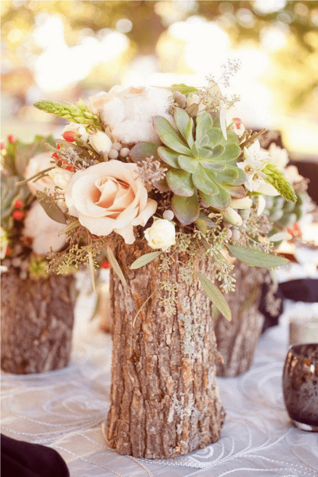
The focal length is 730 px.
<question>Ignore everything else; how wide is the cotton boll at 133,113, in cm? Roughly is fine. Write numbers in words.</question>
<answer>Six centimetres</answer>
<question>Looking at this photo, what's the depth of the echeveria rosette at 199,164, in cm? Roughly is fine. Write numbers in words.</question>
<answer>Sixty-five centimetres</answer>
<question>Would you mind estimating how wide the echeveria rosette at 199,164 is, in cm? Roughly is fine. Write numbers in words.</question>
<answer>Nine centimetres</answer>
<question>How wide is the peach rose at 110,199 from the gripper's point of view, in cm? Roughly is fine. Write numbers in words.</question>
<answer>Eight centimetres</answer>
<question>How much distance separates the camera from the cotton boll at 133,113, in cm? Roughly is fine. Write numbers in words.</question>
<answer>Sixty-six centimetres</answer>
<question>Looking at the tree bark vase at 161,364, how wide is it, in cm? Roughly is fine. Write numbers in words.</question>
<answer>Ten centimetres</answer>
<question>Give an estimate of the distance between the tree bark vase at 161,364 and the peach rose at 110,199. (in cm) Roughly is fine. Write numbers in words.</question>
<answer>Eighteen centimetres</answer>
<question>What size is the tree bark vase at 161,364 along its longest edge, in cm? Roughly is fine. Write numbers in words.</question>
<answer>Twenty-one centimetres</answer>
